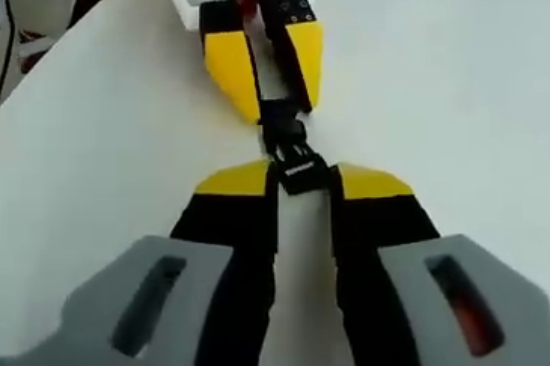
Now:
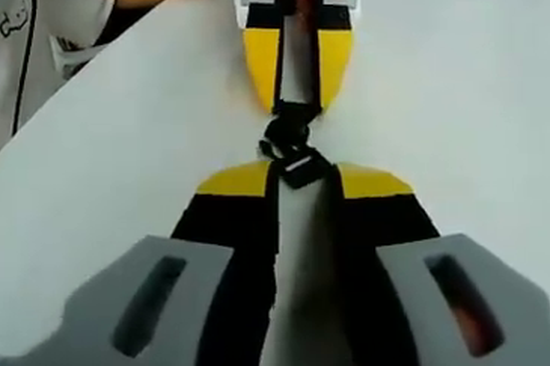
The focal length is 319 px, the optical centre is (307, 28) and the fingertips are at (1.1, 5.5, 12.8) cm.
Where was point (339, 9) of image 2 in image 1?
out of view
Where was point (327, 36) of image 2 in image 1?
[297, 29]
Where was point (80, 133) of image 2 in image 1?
[46, 135]
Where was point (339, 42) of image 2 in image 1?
[309, 35]
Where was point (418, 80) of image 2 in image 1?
[379, 76]
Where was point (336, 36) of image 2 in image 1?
[304, 29]
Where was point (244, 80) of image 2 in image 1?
[200, 78]
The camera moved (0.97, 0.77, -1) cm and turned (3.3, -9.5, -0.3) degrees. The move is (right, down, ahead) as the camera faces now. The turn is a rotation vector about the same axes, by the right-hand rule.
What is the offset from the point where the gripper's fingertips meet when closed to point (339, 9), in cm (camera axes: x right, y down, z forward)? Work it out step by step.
Same point in image 1: out of view, so can't triangulate
Estimated depth ≈ 20.0 cm
Right of the camera = (x − centre x) × depth ÷ focal length = (339 − 307) × 20.0 ÷ 319 = 2.0 cm
Down from the camera = (y − centre y) × depth ÷ focal length = (9 − 28) × 20.0 ÷ 319 = -1.2 cm
Offset = (right, down, depth) − fingertips = (2.0, -1.2, 20.0) − (1.1, 5.5, 12.8) = (0.9, -6.7, 7.2) cm
Is that point where the fingertips would close? no
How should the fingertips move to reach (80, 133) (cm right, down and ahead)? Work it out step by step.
Same point in image 1: (46, 135)
Lens distortion: too large to triangulate
Estimated depth ≈ 13.9 cm
Right of the camera ≈ -12.8 cm
Down from the camera ≈ 5.9 cm
Offset = (right, down, depth) − fingertips = (-12.8, 5.9, 13.9) − (1.1, 5.5, 12.8) = (-13.9, 0.4, 1.1) cm
Is that point where the fingertips would close? no
